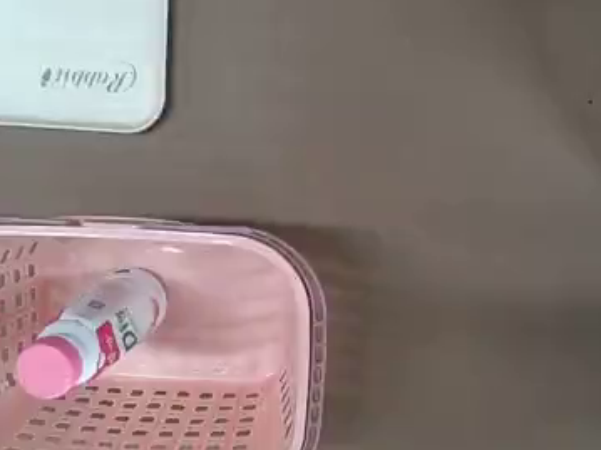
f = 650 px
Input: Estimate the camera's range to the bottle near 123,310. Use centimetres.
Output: 50.8
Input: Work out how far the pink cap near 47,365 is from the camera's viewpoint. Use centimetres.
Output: 42.1
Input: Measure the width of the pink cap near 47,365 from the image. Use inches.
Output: 1.6
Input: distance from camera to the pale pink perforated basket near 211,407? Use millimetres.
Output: 592
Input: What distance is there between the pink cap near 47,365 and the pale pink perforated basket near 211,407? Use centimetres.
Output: 20.0
